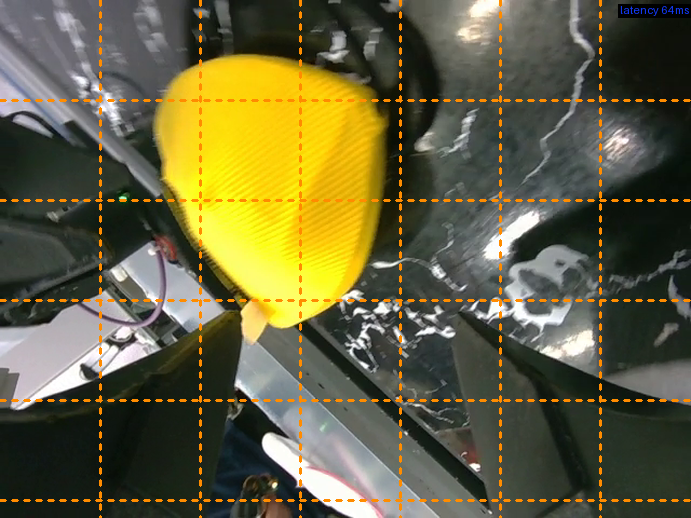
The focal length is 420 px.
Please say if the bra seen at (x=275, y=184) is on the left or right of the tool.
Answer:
left
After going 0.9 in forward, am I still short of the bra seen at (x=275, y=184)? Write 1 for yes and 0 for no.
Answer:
1
